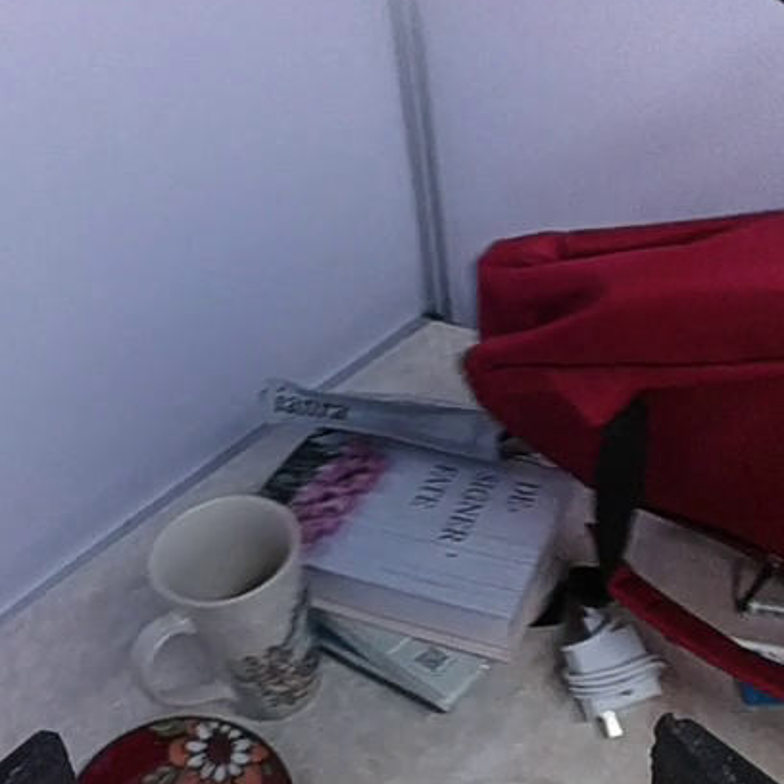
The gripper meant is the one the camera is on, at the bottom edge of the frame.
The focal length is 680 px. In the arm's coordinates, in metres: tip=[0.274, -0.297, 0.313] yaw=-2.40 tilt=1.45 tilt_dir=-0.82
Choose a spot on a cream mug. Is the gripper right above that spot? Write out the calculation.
Cream mug: pixel (227, 560)
Where the gripper would land: below the picture
Gap right in the picture ≈ -0.110 m
Gap up in the picture ≈ 0.269 m
Picture right, in the arm's axes = (cos(yaw), sin(yaw)) = (cos(-2.40), sin(-2.40)) = (-0.737, -0.675)
Picture up, in the arm's axes = (-sin(yaw), cos(yaw)) = (0.675, -0.737)
Move = gap right × picture right + gap up × picture up = -0.110 × (-0.737, -0.675) + 0.269 × (0.675, -0.737) = (0.263, -0.124) m
Target = tip + move = (0.274, -0.297) + (0.263, -0.124) = (0.537, -0.421) m
Length of the move = √(0.263² + (-0.124)²) = 0.291 m
Lined up (within 0.02 m)? 0.291 ≥ 0.02, so no
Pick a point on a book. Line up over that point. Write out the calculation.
Book: pixel (427, 542)
Where the gripper would land: below the picture
Gap right in the picture ≈ 0.020 m
Gap up in the picture ≈ 0.284 m
Picture right, in the arm's axes = (cos(yaw), sin(yaw)) = (cos(-2.40), sin(-2.40)) = (-0.737, -0.675)
Picture up, in the arm's axes = (-sin(yaw), cos(yaw)) = (0.675, -0.737)
Move = gap right × picture right + gap up × picture up = 0.020 × (-0.737, -0.675) + 0.284 × (0.675, -0.737) = (0.177, -0.223) m
Target = tip + move = (0.274, -0.297) + (0.177, -0.223) = (0.451, -0.520) m
Length of the move = √(0.177² + (-0.223)²) = 0.285 m
Already lined up (within 0.02 m)? 0.285 ≥ 0.02, so no
